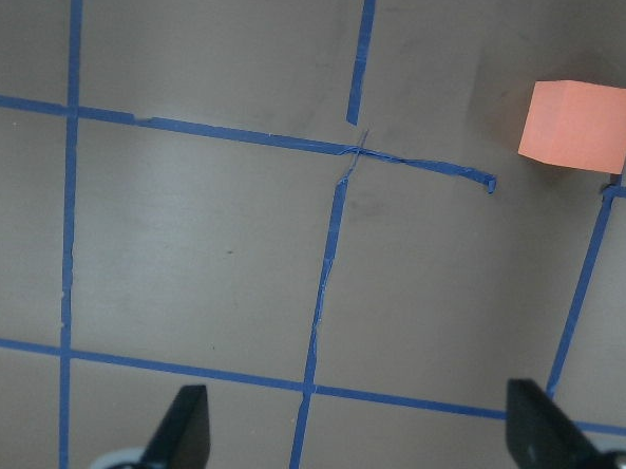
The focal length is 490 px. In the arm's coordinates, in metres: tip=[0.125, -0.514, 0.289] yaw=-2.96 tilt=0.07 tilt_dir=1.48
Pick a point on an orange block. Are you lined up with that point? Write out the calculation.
Orange block: pixel (579, 125)
Where the gripper would land: (339, 224)
Gap right in the image ≈ 0.178 m
Gap up in the image ≈ 0.085 m
Image right, in the arm's axes = (cos(yaw), sin(yaw)) = (cos(-2.96), sin(-2.96)) = (-0.984, -0.181)
Image up, in the arm's axes = (-sin(yaw), cos(yaw)) = (0.181, -0.984)
Move = gap right × image right + gap up × image up = 0.178 × (-0.984, -0.181) + 0.085 × (0.181, -0.984) = (-0.160, -0.116) m
Goal = tip + move = (0.125, -0.514) + (-0.160, -0.116) = (-0.035, -0.630) m
Length of the move = √((-0.160)² + (-0.116)²) = 0.198 m
Lined up (within 0.02 m)? 0.198 ≥ 0.02, so no
